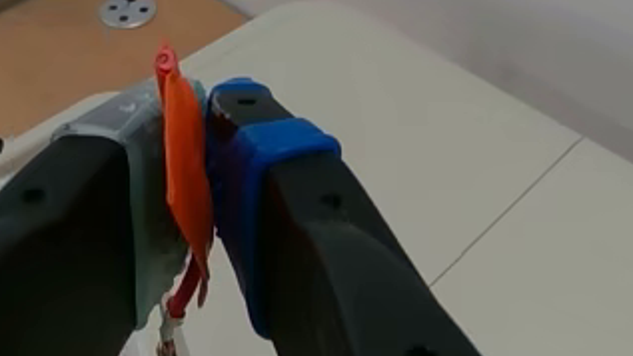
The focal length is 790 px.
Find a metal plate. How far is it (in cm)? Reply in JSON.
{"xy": [120, 15], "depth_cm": 103.8}
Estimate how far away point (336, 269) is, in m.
0.08
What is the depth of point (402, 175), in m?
0.54
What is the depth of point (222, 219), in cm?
11.5
